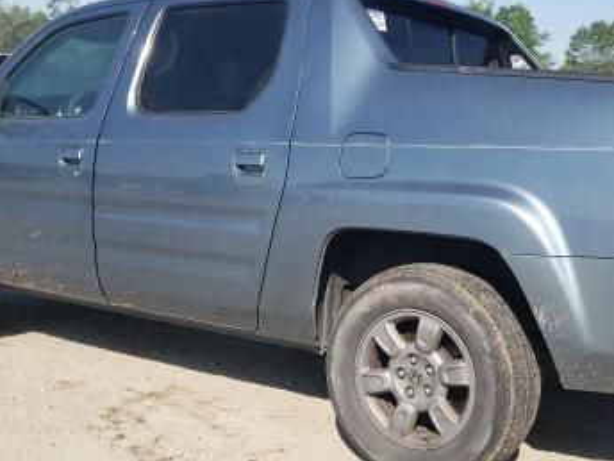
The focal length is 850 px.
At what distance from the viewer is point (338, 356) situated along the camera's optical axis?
3450mm

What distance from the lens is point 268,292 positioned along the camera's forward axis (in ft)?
11.8

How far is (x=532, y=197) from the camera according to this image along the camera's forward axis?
2.89 m

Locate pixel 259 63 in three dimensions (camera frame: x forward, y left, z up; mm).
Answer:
(3745, 200, 717)

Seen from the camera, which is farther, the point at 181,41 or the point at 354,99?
the point at 181,41

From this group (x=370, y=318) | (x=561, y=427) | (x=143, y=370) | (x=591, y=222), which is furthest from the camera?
(x=143, y=370)

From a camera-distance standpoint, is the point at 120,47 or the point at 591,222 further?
the point at 120,47

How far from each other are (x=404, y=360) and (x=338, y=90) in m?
1.09

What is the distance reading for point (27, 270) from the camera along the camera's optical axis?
461 cm

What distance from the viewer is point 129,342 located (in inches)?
210

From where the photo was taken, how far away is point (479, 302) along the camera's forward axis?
10.1 feet

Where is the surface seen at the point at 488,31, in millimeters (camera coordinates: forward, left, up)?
(4533, -965, 1057)

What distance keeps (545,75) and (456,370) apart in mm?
1118

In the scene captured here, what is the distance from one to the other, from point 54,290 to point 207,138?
140cm

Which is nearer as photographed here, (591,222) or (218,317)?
(591,222)

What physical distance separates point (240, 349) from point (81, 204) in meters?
1.46

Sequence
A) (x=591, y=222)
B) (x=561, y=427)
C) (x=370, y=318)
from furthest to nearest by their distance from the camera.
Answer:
1. (x=561, y=427)
2. (x=370, y=318)
3. (x=591, y=222)

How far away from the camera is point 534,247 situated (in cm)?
288

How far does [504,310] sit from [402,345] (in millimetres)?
442

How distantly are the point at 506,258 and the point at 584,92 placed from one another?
62cm

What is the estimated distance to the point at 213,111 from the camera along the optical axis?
3835mm

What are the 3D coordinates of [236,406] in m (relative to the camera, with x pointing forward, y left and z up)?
(4.19, 0.35, -0.87)

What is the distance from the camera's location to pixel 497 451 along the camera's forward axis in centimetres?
305
